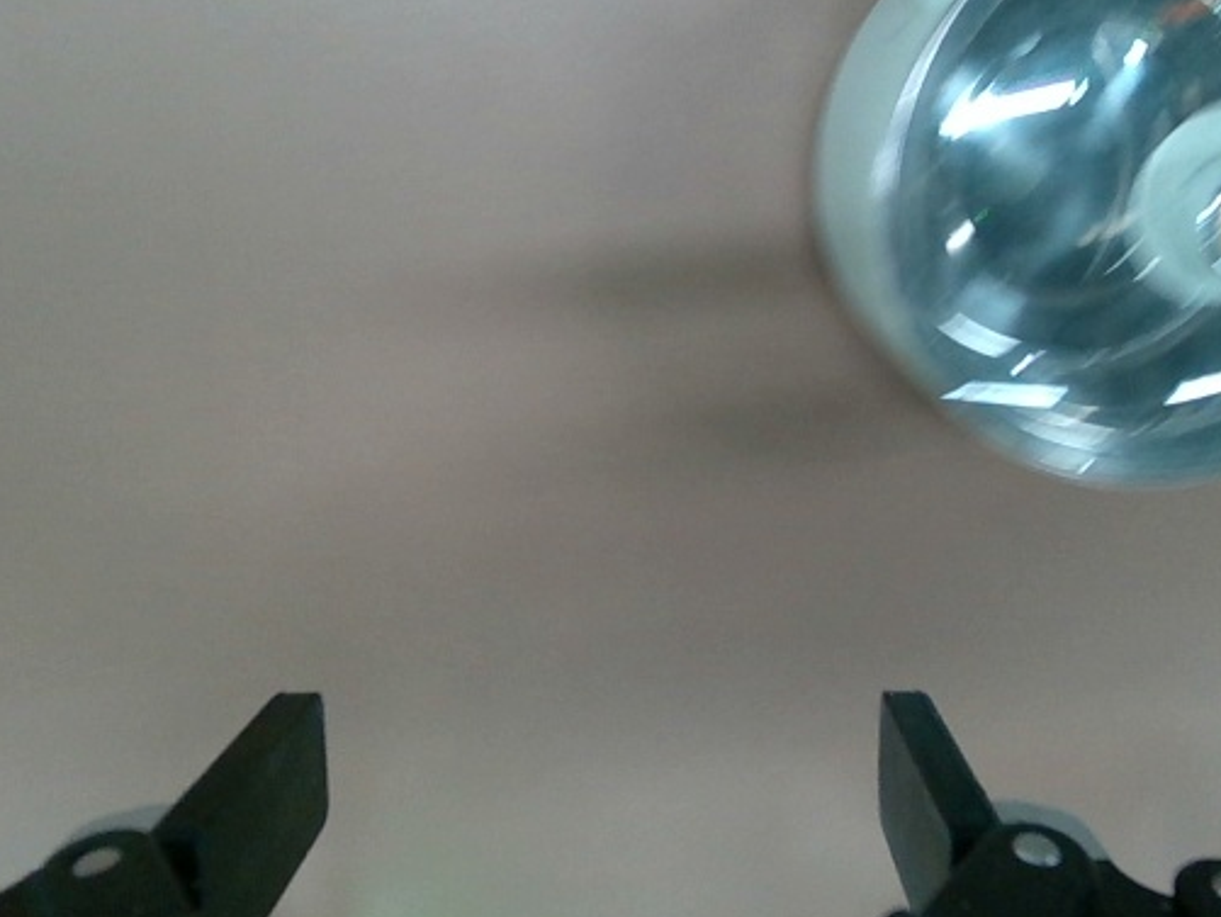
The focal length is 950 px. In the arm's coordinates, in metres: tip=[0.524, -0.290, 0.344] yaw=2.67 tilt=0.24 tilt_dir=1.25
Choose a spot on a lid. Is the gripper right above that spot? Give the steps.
Lid: pixel (1161, 198)
Going straight down, the gripper lands at: (617, 260)
Offset right in the image ≈ 0.193 m
Offset up in the image ≈ 0.056 m
Image right, in the arm's axes = (cos(yaw), sin(yaw)) = (cos(2.67), sin(2.67)) = (-0.891, 0.454)
Image up, in the arm's axes = (-sin(yaw), cos(yaw)) = (-0.454, -0.891)
Move = offset right * image right + offset up * image up = 0.193 * (-0.891, 0.454) + 0.056 * (-0.454, -0.891) = (-0.197, 0.038) m
Goal = tip + move = (0.524, -0.290) + (-0.197, 0.038) = (0.327, -0.252) m
Distance to move = sqrt((-0.197)^2 + 0.038^2) = 0.201 m
Lined up (within 0.02 m)? 0.201 >= 0.02, so no
